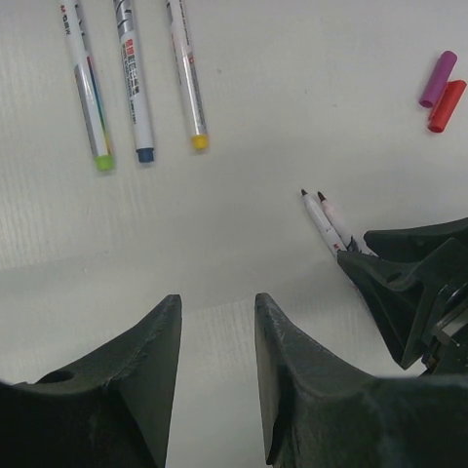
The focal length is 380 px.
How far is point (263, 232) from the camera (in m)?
0.254
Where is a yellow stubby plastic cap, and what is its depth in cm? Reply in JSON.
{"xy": [200, 140], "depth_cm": 22.9}
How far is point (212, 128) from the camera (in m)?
0.239
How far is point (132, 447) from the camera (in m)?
0.076
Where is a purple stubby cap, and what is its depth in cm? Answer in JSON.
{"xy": [434, 88], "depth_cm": 27.8}
